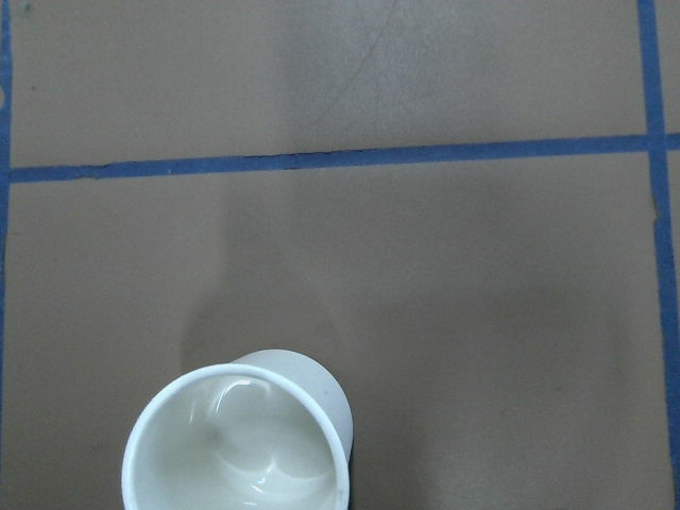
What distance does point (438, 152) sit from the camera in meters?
0.291

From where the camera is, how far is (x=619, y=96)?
0.283 meters

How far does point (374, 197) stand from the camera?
293 millimetres

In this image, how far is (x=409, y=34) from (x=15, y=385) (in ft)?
1.069

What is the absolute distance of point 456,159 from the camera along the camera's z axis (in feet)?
0.950

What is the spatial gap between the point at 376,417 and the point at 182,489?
0.110 meters

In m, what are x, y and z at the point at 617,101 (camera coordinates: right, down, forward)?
(0.160, -0.088, 0.283)

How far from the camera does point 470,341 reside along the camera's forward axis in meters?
0.283

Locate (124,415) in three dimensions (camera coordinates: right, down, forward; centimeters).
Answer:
(-13.2, 9.9, 29.9)

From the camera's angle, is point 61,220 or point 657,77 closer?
point 657,77

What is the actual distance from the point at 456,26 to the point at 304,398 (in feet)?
0.764

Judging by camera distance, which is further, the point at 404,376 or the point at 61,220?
the point at 61,220

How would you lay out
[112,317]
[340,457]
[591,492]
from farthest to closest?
[112,317]
[591,492]
[340,457]

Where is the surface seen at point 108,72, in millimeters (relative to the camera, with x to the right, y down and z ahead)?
(-149, -116, 314)

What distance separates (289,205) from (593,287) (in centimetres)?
18.2

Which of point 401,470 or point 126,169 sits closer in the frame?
point 401,470

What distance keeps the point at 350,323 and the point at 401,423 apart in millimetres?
64

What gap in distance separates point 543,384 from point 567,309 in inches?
1.75

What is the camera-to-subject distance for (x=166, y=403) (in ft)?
0.691

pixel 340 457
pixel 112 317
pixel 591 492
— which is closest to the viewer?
pixel 340 457

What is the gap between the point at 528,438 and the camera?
10.89 inches

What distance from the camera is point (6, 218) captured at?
0.314 metres

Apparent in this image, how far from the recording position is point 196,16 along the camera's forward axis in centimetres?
31.0
